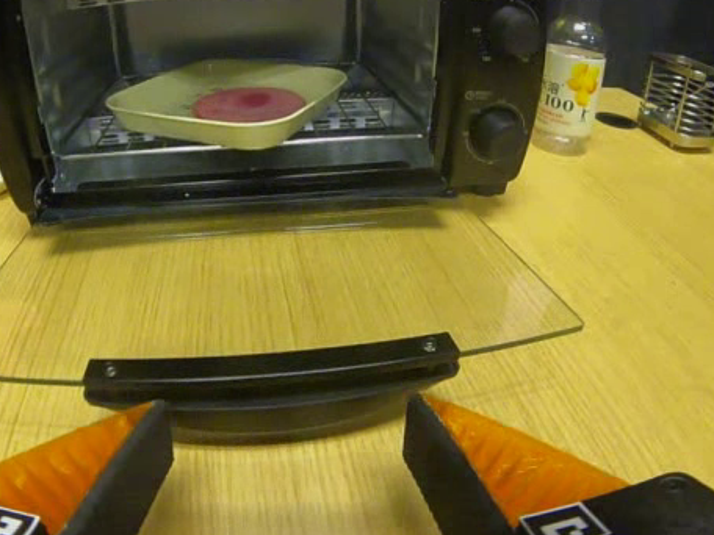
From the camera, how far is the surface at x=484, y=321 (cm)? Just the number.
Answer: 24.3
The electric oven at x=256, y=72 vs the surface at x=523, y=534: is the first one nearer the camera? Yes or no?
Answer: no
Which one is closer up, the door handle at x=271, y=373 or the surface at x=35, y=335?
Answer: door handle at x=271, y=373
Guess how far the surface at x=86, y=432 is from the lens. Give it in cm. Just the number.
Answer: 11.8
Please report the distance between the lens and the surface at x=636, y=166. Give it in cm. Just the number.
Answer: 40.4
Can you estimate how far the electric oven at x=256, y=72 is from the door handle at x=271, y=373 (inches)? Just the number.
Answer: 11.9
